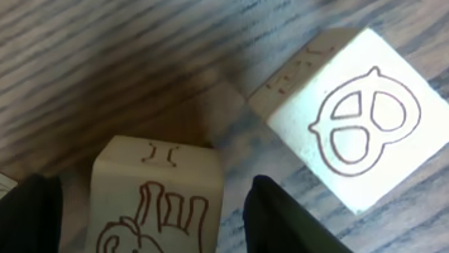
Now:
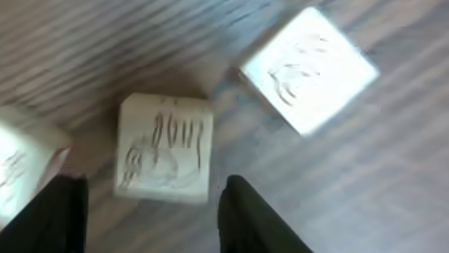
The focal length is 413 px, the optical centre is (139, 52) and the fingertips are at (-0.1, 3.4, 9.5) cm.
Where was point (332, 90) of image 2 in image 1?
[399, 156]
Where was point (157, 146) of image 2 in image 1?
[141, 230]
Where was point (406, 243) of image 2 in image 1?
out of view
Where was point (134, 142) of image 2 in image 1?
[110, 223]
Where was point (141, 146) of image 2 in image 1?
[118, 230]
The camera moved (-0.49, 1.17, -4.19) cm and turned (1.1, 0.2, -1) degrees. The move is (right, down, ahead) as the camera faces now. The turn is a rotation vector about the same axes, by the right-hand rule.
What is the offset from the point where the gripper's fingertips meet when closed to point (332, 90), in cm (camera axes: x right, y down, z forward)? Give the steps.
Match in image 1: (399, 156)
Lens distortion: small
Corrected for the turn = (399, 156) rotated by (-1.1, -0.2, 1) degrees = (396, 169)
Shift in y = 169 - 90 = 79 px
Pixels from centre = 169 - 52 = 117 px
Depth = (focal length * move down - pixels from centre * move ahead) / shift = (413 * 1.17 - 117 * (-4.19)) / 79 = (483.21 - (-490.23)) / 79 = 973.44 / 79 = 12.3 cm
Right of the camera = (x - centre x) * depth / focal length = (332 - 139) * 12.3 / 413 = 5.7 cm
Down from the camera = (y - centre y) * depth / focal length = (90 - 52) * 12.3 / 413 = 1.1 cm
Offset = (right, down, depth) - fingertips = (5.7, 1.1, 12.3) - (-0.1, 3.4, 9.5) = (5.8, -2.3, 2.8) cm
Between the fingers? no
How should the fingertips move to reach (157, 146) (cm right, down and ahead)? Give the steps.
Match in image 1: (141, 230)
Lens distortion: small
Corrected for the turn = (141, 230) rotated by (-1.1, -0.2, 1) degrees = (136, 239)
Shift in y = 239 - 146 = 93 px
Pixels from centre = 239 - 52 = 187 px
Depth = (focal length * move down - pixels from centre * move ahead) / shift = (413 * 1.17 - 187 * (-4.19)) / 93 = (483.21 - (-783.53)) / 93 = 1266.74 / 93 = 13.6 cm
Right of the camera = (x - centre x) * depth / focal length = (157 - 139) * 13.6 / 413 = 0.6 cm
Down from the camera = (y - centre y) * depth / focal length = (146 - 52) * 13.6 / 413 = 3.1 cm
Offset = (right, down, depth) - fingertips = (0.6, 3.1, 13.6) - (-0.1, 3.4, 9.5) = (0.7, -0.3, 4.1) cm
Between the fingers? no
